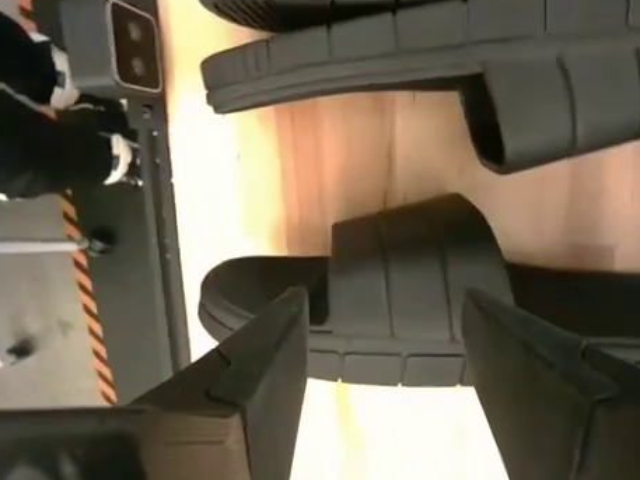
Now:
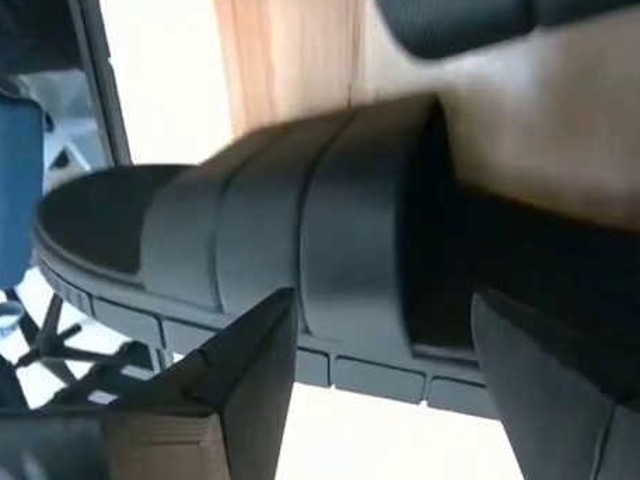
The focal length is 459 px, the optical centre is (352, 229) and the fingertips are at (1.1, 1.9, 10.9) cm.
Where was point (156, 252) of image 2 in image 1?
[346, 306]
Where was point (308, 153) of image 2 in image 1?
[424, 235]
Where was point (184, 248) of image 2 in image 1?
[368, 301]
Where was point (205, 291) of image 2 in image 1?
[383, 331]
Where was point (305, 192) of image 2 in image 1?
[444, 256]
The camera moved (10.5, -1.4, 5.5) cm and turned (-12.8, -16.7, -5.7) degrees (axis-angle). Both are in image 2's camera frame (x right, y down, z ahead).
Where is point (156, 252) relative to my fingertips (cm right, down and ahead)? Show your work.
Same point in image 1: (346, 306)
Lens distortion: small
Corrected for the turn = (346, 306) rotated by (12.8, 16.7, 5.7) degrees = (480, 209)
Parallax in x = 480 - 156 = 324 px
Pixels from centre = 480 - 352 = 128 px
Depth = (focal length * move right - pixels from centre * move ahead) / parallax = (459 * 10.5 - 128 * 5.5) / 324 = (4819.5 - 704) / 324 = 4115.5 / 324 = 12.7 cm
Right of the camera = (x - centre x) * depth / focal length = (156 - 352) * 12.7 / 459 = -5.4 cm
Down from the camera = (y - centre y) * depth / focal length = (252 - 229) * 12.7 / 459 = 0.6 cm
From the fingertips = (right, down, depth) - fingertips = (-5.4, 0.6, 12.7) - (1.1, 1.9, 10.9) = (-6.5, -1.3, 1.8) cm
Between the fingers? no
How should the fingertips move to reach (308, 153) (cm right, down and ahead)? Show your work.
Same point in image 1: (424, 235)
Lens distortion: small
Corrected for the turn = (424, 235) rotated by (12.8, 16.7, 5.7) degrees = (580, 141)
Parallax in x = 580 - 308 = 272 px
Pixels from centre = 580 - 352 = 228 px
Depth = (focal length * move right - pixels from centre * move ahead) / parallax = (459 * 10.5 - 228 * 5.5) / 272 = (4819.5 - 1254) / 272 = 3565.5 / 272 = 13.1 cm
Right of the camera = (x - centre x) * depth / focal length = (308 - 352) * 13.1 / 459 = -1.3 cm
Down from the camera = (y - centre y) * depth / focal length = (153 - 229) * 13.1 / 459 = -2.2 cm
From the fingertips = (right, down, depth) - fingertips = (-1.3, -2.2, 13.1) - (1.1, 1.9, 10.9) = (-2.4, -4.1, 2.2) cm
Between the fingers? no
